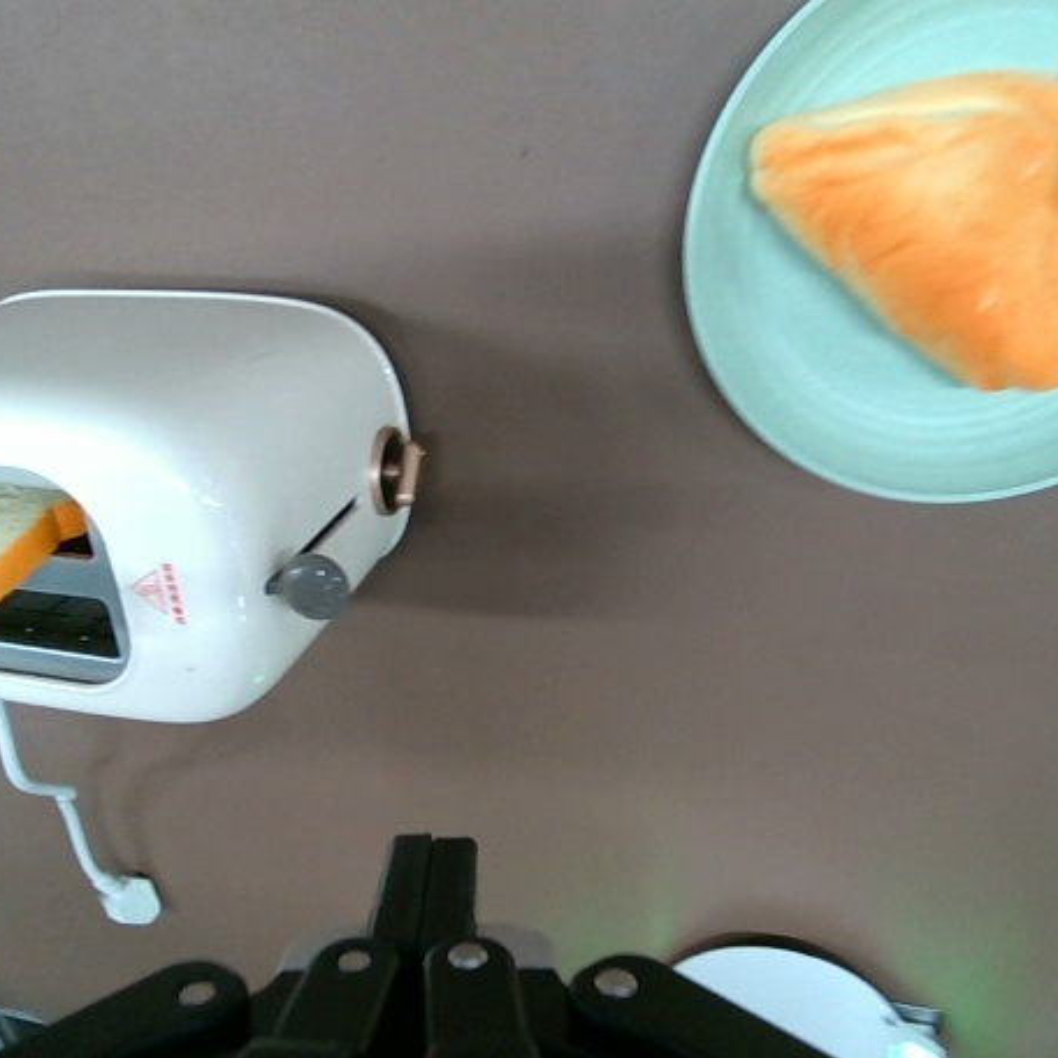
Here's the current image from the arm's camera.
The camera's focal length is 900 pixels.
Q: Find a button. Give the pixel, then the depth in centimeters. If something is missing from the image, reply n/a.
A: column 309, row 583, 30.1 centimetres
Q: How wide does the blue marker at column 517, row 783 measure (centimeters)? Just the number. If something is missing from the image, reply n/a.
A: n/a
